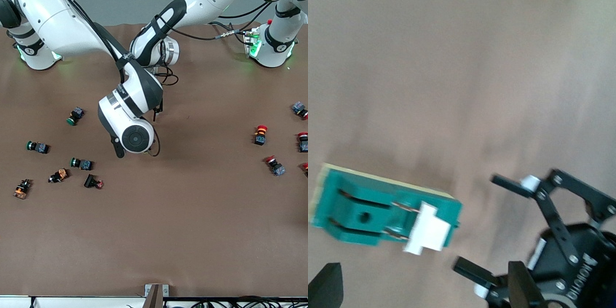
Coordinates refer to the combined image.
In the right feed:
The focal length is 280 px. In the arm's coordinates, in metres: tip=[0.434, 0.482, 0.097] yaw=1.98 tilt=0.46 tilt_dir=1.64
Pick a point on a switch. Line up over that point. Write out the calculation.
Switch: at (376, 211)
Spot straight below the gripper: (394, 221)
Error right in the image ≈ -0.016 m
Error up in the image ≈ 0.017 m
Image right, in the arm's axes = (cos(yaw), sin(yaw)) = (cos(1.98), sin(1.98)) = (-0.398, 0.917)
Image up, in the arm's axes = (-sin(yaw), cos(yaw)) = (-0.917, -0.398)
Move = error right × image right + error up × image up = -0.016 × (-0.398, 0.917) + 0.017 × (-0.917, -0.398) = (-0.009, -0.021) m
Goal = tip + move = (0.434, 0.482) + (-0.009, -0.021) = (0.425, 0.461) m
Length of the move = √((-0.009)² + (-0.021)²) = 0.023 m
Lined up to begin with (within 0.02 m)? 0.023 ≥ 0.02, so no
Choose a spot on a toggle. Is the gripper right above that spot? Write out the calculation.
Toggle: at (426, 233)
Spot straight below the gripper: (394, 221)
Error right in the image ≈ 0.028 m
Error up in the image ≈ -0.019 m
Image right, in the arm's axes = (cos(yaw), sin(yaw)) = (cos(1.98), sin(1.98)) = (-0.398, 0.917)
Image up, in the arm's axes = (-sin(yaw), cos(yaw)) = (-0.917, -0.398)
Move = error right × image right + error up × image up = 0.028 × (-0.398, 0.917) + (-0.019) × (-0.917, -0.398) = (0.006, 0.033) m
Goal = tip + move = (0.434, 0.482) + (0.006, 0.033) = (0.440, 0.515) m
Length of the move = √(0.006² + 0.033²) = 0.034 m
Lined up (within 0.02 m)? 0.034 ≥ 0.02, so no
